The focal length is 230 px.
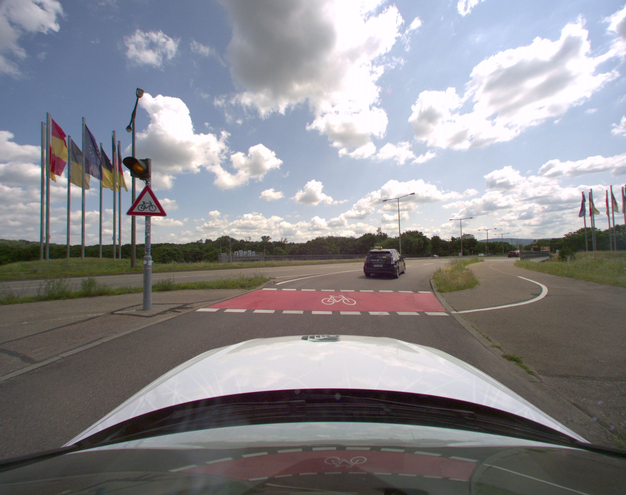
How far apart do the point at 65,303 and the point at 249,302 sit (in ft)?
14.2

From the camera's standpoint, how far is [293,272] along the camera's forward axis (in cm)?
1555

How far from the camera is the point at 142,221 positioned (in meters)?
5.84

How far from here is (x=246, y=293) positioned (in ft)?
25.8

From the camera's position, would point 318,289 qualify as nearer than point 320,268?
Yes

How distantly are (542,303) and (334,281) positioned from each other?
6.89 m

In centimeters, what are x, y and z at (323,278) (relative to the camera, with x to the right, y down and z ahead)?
(33, 162, 1207)

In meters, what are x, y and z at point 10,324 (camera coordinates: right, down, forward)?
(-5.55, 1.40, 4.24)

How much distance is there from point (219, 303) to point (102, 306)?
8.69ft

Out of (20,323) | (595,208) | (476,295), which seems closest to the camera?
(20,323)

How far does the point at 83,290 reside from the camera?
6.77 metres

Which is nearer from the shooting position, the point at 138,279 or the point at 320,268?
the point at 138,279

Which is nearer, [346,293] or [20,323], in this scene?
[20,323]

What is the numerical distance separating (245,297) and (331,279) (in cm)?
534

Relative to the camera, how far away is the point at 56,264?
26.2 m

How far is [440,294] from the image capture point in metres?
8.16

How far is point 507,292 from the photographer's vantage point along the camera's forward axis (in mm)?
7600

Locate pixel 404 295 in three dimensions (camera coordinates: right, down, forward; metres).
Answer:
(2.94, 1.63, 7.86)

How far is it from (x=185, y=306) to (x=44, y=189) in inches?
1706

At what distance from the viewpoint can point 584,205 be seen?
72.5 metres

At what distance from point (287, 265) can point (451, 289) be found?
49.9 ft

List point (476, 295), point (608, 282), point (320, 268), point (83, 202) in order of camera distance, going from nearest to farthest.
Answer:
point (476, 295), point (608, 282), point (320, 268), point (83, 202)

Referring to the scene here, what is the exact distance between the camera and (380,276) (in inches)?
512
